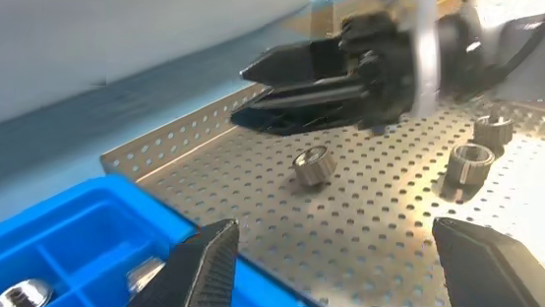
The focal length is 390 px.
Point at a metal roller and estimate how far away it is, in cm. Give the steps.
Location: (315, 165)
Edges: (297, 175), (332, 158)
Apparent size = √((332 − 297)² + (175 − 158)²) = 39 px
Real size ≈ 3.4 cm
Distance = focal length × real size ÷ apparent size = 390 × 3.4 ÷ 39 = 34.0 cm
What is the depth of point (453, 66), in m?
0.23
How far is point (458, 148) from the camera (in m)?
0.35
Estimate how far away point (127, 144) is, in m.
0.36
